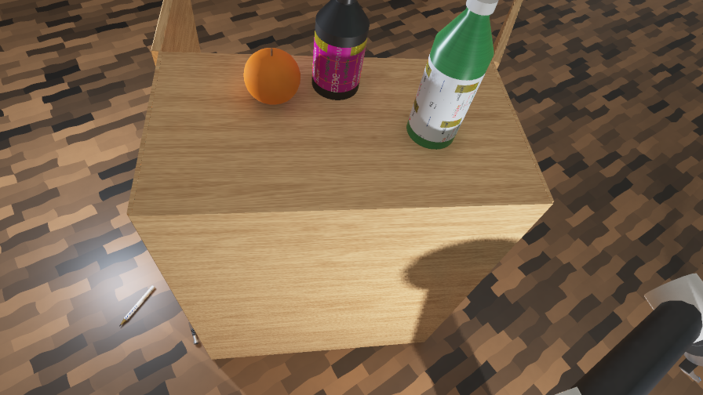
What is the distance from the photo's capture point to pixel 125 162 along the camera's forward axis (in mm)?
1279

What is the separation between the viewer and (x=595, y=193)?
1.437 metres

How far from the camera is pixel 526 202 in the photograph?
560 mm

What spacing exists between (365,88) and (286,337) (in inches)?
22.19

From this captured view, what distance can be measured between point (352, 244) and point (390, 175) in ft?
0.371

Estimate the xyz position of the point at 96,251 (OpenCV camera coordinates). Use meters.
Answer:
(-0.655, 0.138, 1.119)

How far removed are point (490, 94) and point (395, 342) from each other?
2.164ft

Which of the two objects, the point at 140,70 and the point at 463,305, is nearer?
the point at 463,305

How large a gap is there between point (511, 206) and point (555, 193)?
0.970m

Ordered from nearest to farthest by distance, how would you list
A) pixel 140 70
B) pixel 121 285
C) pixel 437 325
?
1. pixel 437 325
2. pixel 121 285
3. pixel 140 70

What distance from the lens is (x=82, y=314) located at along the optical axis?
102.9 centimetres

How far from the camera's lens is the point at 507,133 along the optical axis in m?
0.626

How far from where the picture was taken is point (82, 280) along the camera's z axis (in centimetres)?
107.4

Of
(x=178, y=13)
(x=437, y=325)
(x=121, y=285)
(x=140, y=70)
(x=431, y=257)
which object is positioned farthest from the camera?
(x=140, y=70)

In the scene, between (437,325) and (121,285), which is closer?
(437,325)

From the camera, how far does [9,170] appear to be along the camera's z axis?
1.218 m

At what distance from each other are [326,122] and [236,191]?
0.160 meters

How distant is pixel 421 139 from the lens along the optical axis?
1.913 feet

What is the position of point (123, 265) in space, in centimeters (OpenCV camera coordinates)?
(-57.8, 17.2, 110.7)

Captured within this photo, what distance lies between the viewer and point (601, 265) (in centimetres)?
128.4

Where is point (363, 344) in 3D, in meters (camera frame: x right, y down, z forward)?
(0.029, 0.353, 1.047)

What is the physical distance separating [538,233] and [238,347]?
918 millimetres
